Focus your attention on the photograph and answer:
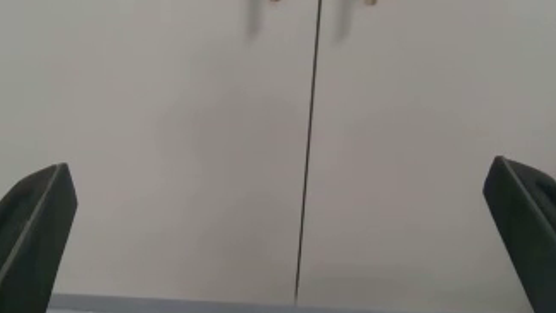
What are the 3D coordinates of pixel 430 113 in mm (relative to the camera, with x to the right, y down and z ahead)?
(159, -45, 615)

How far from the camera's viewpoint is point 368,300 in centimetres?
82.2

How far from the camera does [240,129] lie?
0.632 metres

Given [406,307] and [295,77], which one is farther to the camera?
[406,307]

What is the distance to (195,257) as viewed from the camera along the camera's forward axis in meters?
0.768

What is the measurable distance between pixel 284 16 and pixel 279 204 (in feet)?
0.813

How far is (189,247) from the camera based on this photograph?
75.3cm

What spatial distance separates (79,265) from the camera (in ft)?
2.556

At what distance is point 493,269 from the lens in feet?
2.525

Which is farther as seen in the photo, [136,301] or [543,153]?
[136,301]

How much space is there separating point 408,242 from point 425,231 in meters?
0.027

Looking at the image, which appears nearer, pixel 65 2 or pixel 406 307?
pixel 65 2

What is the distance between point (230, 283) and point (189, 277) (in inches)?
2.36

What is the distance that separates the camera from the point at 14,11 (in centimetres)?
54.6

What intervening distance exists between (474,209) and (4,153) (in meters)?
0.572

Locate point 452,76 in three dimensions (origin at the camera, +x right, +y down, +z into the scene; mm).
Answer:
(173, -80, 586)

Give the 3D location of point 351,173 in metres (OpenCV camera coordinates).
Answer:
(0.084, 0.021, 0.672)

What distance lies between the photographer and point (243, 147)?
0.650 metres

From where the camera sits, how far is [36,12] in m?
0.547

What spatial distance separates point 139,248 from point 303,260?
226mm

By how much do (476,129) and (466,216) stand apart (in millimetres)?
133
